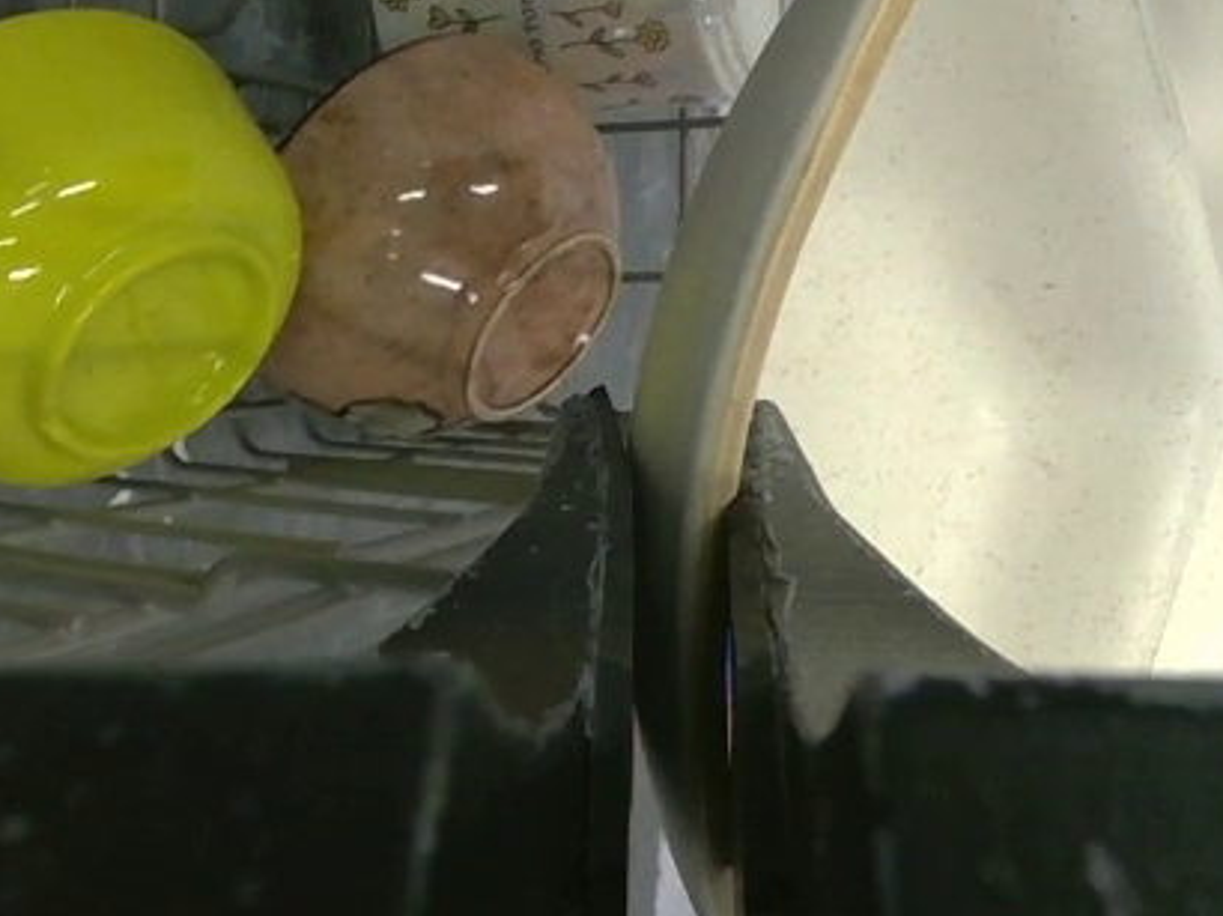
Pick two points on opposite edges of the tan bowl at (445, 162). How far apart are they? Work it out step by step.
Actual size ≈ 11.3 cm
Edges: (432, 430), (465, 37)
Apparent size = √((465 − 432)² + (430 − 37)²) = 394 px
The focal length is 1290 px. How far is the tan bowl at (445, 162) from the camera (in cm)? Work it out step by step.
Depth = focal length × actual size ÷ apparent size = 1290 × 11.3 ÷ 394 = 37.0 cm
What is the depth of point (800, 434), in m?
0.150
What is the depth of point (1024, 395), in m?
0.177
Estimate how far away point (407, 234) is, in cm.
34.0
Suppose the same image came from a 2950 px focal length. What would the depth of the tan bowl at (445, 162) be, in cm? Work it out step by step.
Depth = focal length × actual size ÷ apparent size = 2950 × 11.3 ÷ 394 = 84.6 cm
